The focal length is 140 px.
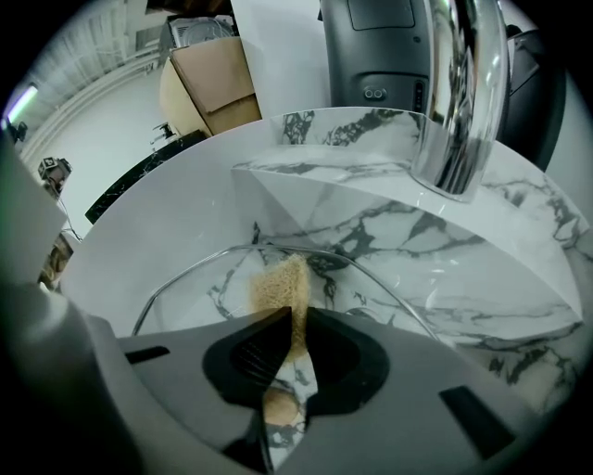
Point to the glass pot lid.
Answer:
[208,288]

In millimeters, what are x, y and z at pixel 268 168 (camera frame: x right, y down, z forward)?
(-27, -63, 116)

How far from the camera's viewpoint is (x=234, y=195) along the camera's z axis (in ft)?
0.55

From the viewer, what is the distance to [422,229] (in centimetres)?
6.0

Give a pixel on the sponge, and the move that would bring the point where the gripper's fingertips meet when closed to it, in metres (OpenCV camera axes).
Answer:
[281, 283], offset (-0.008, -0.015, 0.011)

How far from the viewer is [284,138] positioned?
0.17 meters

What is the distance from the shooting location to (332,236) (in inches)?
4.57

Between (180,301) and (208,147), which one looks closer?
(208,147)

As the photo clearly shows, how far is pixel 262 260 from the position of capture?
21.1cm

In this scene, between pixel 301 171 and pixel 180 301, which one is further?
pixel 180 301

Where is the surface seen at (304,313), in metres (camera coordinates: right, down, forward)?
(0.005, 0.059, 0.103)

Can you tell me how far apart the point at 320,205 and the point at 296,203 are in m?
0.03

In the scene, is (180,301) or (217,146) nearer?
(217,146)

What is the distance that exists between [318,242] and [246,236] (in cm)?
12.4

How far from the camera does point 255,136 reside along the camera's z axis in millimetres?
150

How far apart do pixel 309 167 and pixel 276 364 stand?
0.15 m

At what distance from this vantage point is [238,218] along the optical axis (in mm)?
185

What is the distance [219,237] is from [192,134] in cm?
50.1

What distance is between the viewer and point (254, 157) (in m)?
0.16
